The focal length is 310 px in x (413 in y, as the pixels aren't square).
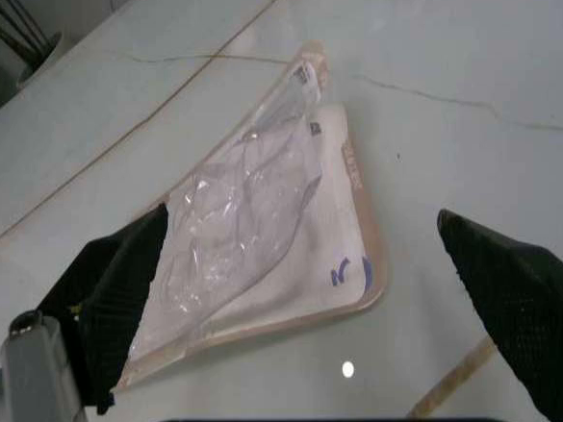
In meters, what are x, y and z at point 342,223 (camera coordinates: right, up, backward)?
(0.031, -0.005, -0.165)

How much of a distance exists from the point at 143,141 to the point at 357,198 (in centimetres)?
21.6

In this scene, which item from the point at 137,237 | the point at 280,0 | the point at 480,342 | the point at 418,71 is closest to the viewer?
the point at 137,237

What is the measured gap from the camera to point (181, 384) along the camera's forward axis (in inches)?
6.46

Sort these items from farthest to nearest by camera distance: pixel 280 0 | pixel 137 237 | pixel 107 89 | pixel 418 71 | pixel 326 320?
pixel 107 89 → pixel 280 0 → pixel 418 71 → pixel 326 320 → pixel 137 237

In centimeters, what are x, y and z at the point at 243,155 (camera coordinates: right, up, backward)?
(-2.7, 2.9, -21.5)

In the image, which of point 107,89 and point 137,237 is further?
point 107,89

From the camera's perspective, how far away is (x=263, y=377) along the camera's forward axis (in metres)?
0.148

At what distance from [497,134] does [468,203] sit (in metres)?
0.032

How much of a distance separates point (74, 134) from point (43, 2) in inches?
87.61

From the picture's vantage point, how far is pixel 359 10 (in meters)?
0.235

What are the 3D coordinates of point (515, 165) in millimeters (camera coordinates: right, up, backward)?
(104, 15, -141)

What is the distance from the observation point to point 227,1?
13.48 inches

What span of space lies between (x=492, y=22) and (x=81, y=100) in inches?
18.27

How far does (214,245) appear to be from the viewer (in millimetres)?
196

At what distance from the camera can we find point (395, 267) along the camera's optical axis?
14.4 cm

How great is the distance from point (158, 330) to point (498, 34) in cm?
23.3

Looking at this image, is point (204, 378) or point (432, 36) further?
point (432, 36)

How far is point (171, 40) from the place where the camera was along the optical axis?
0.365 metres

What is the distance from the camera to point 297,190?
0.612 feet

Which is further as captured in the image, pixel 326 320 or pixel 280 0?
pixel 280 0

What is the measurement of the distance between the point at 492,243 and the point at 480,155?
0.233 ft

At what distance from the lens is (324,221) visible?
170mm
